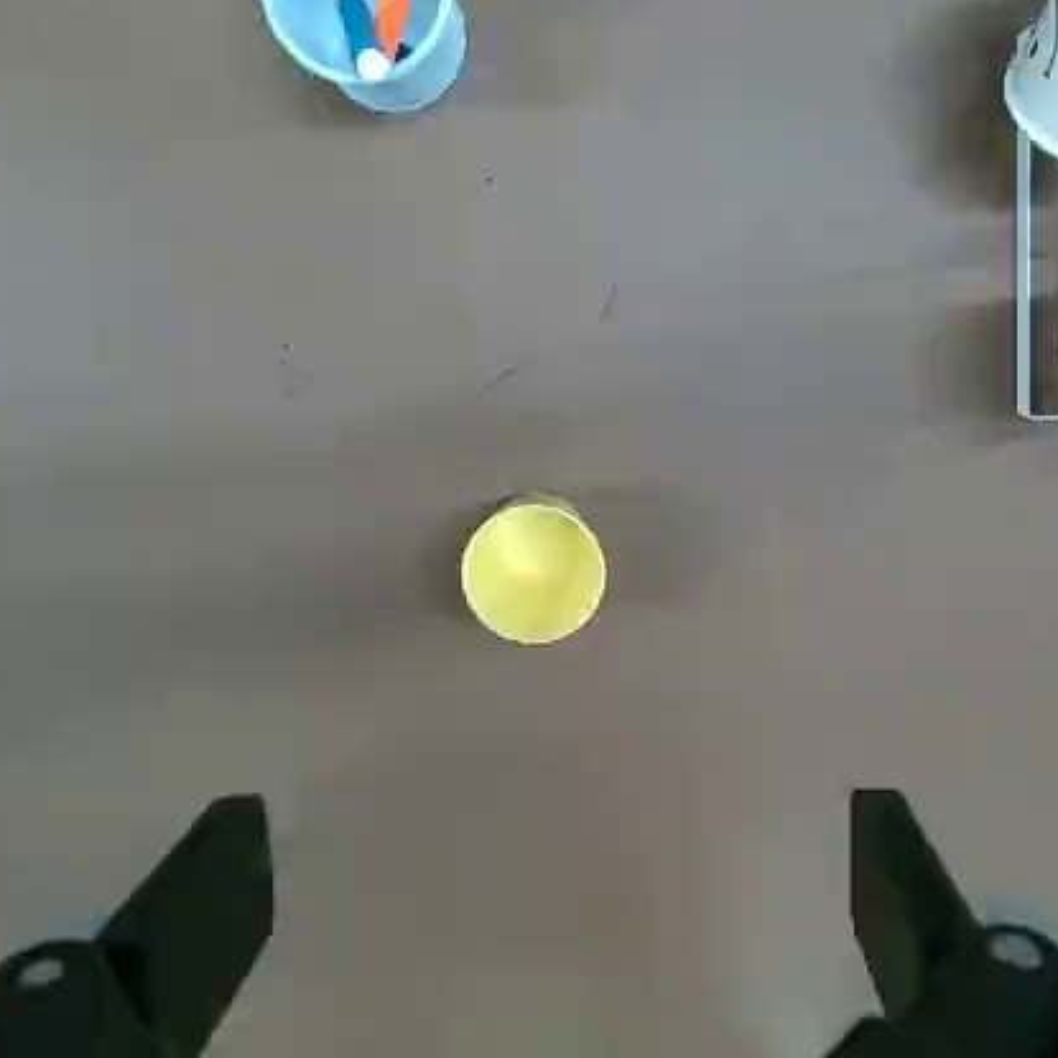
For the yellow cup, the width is 3.1 inches.
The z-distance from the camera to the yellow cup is 22.0 inches.
